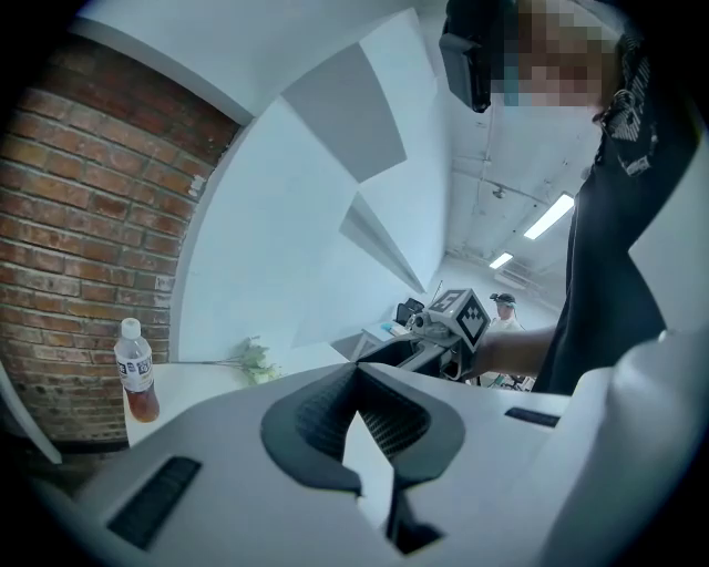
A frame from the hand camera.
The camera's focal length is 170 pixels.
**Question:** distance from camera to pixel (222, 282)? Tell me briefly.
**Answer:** Close to 12.9 inches.

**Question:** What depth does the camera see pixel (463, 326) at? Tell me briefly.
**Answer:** Depth: 7.4 inches.

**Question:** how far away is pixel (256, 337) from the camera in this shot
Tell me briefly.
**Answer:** Roughly 17.8 inches from the viewpoint.

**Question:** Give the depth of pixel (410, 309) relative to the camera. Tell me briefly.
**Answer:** 78.9 inches from the camera.

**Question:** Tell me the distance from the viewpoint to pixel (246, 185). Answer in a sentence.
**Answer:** It's roughly 11.9 inches from the lens.

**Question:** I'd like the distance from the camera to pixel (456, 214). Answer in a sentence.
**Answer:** It's roughly 101.1 inches from the lens.

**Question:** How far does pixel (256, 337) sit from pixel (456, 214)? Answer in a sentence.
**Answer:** I'd say 129.9 inches.

